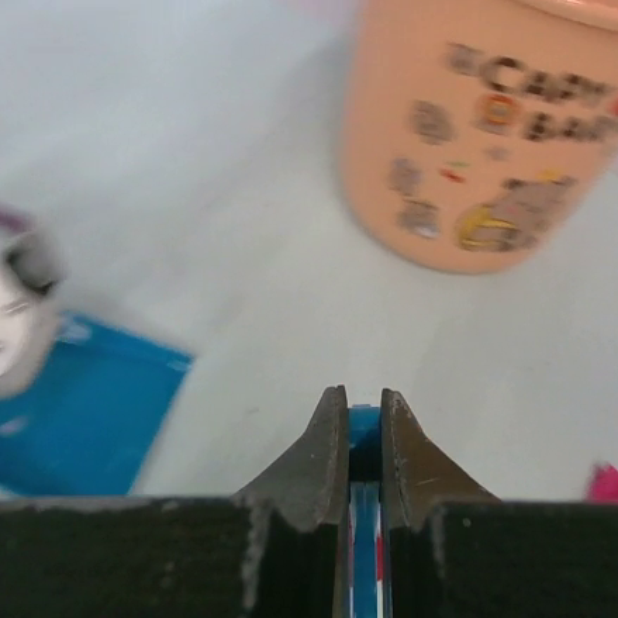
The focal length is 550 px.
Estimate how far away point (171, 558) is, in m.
0.03
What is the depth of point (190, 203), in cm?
44.8
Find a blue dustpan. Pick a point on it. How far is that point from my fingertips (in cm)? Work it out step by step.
Where the fingertips would meet: at (367, 402), depth ~ 14.9 cm
Blue dustpan: at (76, 435), depth ~ 33.1 cm
Forward = object depth - fingertip depth = 33.1 - 14.9 = 18.2 cm
Right of the fingertips ~ -17.8 cm
Down from the fingertips ~ 4.1 cm
Distance = sqrt(forward**2 + right**2 + down**2) = sqrt(18.2**2 + (-17.8)**2 + 4.1**2) = 25.8 cm
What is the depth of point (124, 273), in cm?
39.9
